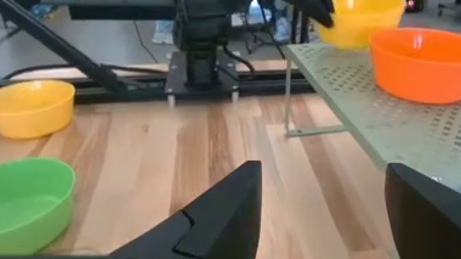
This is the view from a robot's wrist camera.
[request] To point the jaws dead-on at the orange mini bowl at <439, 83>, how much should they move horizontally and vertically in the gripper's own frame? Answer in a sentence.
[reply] Move the gripper 13 cm to the right and 4 cm down.
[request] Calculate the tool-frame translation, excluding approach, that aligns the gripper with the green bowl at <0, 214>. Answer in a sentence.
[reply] Aligning the claw with the green bowl at <0, 214> in the tool frame takes 32 cm to the left and 19 cm down.
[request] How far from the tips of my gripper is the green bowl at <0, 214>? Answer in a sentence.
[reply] It measures 45 cm.
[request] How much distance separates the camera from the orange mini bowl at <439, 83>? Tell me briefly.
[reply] Maybe 35 cm.
